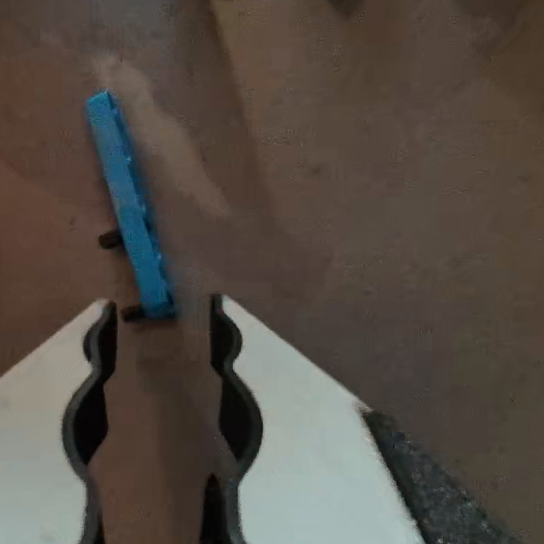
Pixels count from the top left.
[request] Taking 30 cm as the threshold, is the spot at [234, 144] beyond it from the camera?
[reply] Nope.
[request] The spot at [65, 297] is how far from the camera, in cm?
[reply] It's roughly 17.2 cm from the lens.
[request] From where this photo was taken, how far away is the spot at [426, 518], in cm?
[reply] Its depth is about 7.6 cm.
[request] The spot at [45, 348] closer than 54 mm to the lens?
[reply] Nope.
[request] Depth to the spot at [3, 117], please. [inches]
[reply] It's 7.2 in away.
